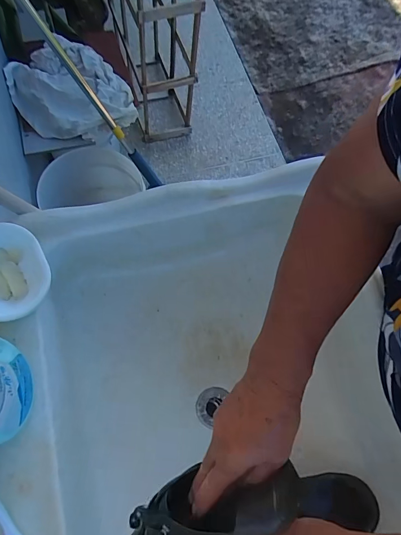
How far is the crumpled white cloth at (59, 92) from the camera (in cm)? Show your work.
Endpoints: (45, 42), (106, 140)
True size ~ 33.8 cm
Apparent size = sqrt((106 - 45)**2 + (140 - 42)**2) = 115 px
Focal length ~ 350 px
Depth = focal length * true size / apparent size = 350 * 33.8 / 115 = 102.9 cm
